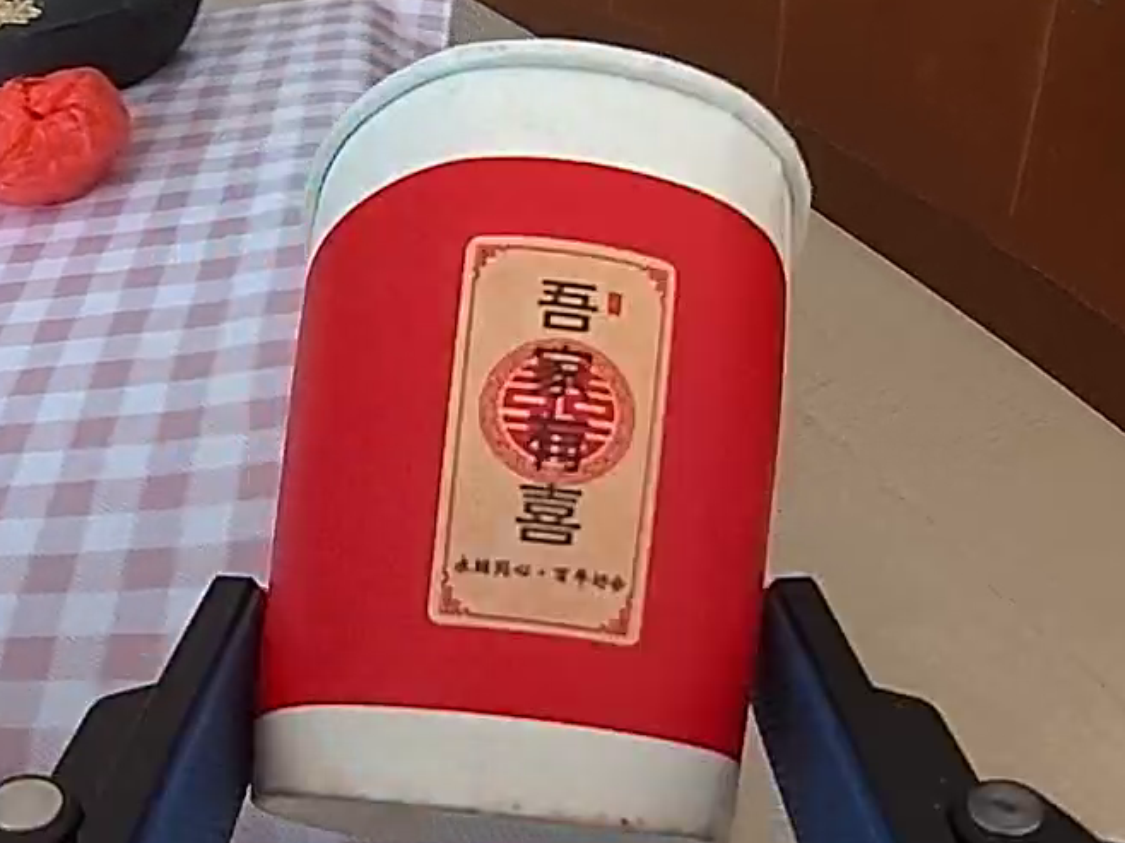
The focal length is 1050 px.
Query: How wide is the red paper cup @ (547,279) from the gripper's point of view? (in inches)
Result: 2.0 inches
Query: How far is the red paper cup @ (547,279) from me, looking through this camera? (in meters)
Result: 0.102 meters
